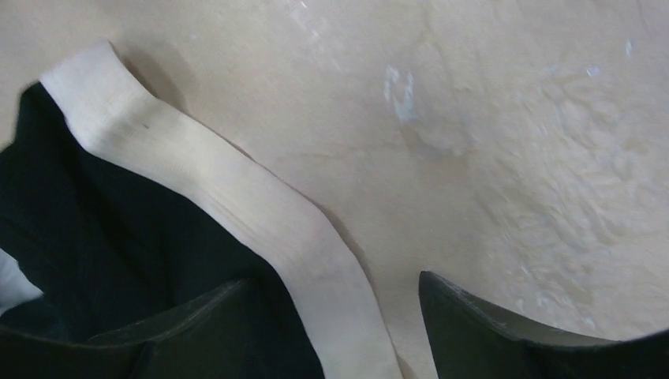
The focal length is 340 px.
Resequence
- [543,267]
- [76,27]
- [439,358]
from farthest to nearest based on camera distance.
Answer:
[76,27] > [543,267] > [439,358]

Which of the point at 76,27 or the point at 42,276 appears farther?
the point at 76,27

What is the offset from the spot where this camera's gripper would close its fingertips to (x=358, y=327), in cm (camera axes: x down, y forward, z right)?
(2.7, 1.5, 1.1)

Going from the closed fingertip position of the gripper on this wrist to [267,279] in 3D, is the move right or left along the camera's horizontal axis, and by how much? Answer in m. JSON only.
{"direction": "left", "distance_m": 0.031}

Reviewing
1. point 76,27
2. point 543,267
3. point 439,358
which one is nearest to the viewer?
point 439,358

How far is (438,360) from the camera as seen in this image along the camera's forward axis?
11.8 cm

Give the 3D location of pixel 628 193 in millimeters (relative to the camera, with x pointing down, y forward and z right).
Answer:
(0, 132, 112)

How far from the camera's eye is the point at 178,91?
6.54 inches

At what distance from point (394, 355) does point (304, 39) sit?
0.151 metres

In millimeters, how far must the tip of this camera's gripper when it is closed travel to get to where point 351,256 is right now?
16

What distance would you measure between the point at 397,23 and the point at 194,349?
136 millimetres

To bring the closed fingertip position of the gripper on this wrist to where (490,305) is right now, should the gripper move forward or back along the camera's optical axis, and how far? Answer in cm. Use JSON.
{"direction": "back", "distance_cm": 4.8}

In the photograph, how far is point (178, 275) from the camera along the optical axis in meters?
0.153

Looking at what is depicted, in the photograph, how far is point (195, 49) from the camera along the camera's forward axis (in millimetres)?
161

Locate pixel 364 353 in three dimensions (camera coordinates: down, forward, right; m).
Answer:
(0.076, 0.163, 0.012)

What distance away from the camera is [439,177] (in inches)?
5.76

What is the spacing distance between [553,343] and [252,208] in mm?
130

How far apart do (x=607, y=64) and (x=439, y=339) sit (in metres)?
0.120

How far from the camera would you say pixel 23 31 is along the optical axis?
0.590 feet

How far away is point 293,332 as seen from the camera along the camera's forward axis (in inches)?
6.31

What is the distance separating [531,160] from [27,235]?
0.198 m

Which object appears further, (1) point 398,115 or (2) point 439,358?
(1) point 398,115

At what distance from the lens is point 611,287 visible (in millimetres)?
138

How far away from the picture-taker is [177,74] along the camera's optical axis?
0.541ft

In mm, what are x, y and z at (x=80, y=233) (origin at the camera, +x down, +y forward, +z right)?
(16, 138, -107)

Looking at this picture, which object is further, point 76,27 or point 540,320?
point 76,27
